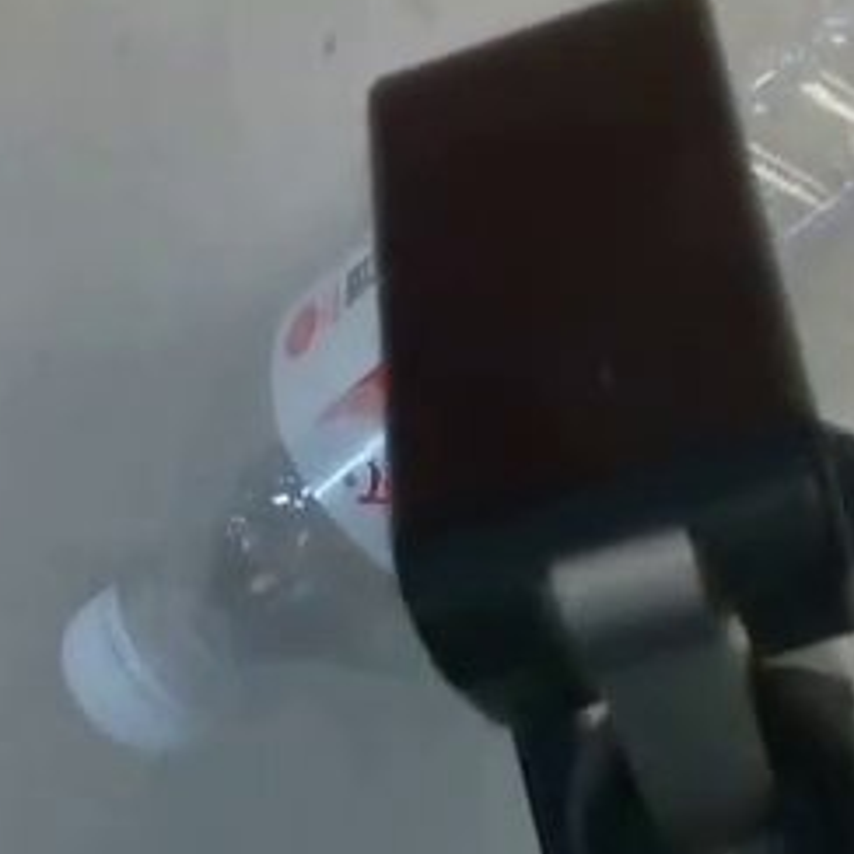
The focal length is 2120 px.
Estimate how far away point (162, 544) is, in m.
0.406
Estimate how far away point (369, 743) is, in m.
0.438
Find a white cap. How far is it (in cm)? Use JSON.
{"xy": [134, 705], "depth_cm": 37.3}
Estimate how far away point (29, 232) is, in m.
0.365
